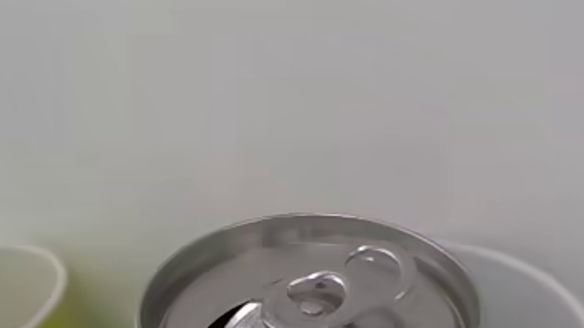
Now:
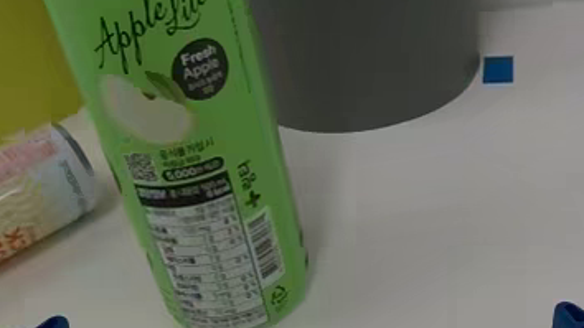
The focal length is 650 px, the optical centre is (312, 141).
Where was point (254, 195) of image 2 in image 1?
out of view
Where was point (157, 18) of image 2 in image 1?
out of view
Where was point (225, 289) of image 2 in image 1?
out of view
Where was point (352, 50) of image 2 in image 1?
out of view
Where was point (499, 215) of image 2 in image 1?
out of view
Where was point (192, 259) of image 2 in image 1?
out of view
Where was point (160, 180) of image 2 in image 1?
out of view
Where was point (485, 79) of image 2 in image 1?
out of view
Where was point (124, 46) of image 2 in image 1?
out of view
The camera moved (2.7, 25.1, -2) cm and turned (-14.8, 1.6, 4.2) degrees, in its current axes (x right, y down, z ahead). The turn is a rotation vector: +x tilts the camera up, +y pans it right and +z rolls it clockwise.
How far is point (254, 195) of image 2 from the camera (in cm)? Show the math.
Same point in image 1: out of view, so can't triangulate
Depth ≈ 22.9 cm
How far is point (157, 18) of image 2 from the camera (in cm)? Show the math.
Same point in image 1: out of view, so can't triangulate
Depth ≈ 18.7 cm
